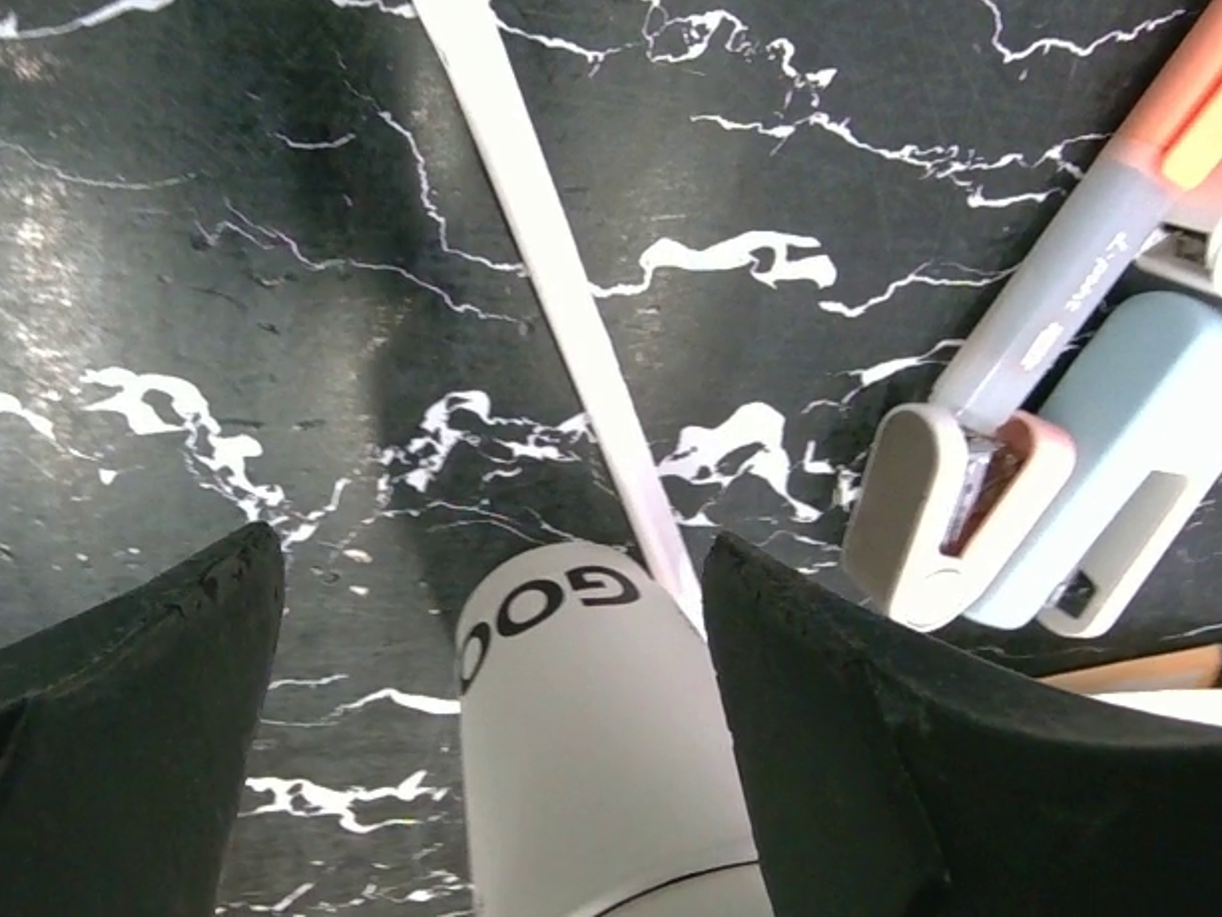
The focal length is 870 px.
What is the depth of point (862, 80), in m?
0.19
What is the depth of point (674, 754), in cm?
16.5
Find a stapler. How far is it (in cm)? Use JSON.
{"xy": [1165, 393], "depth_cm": 22.0}
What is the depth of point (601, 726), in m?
0.17
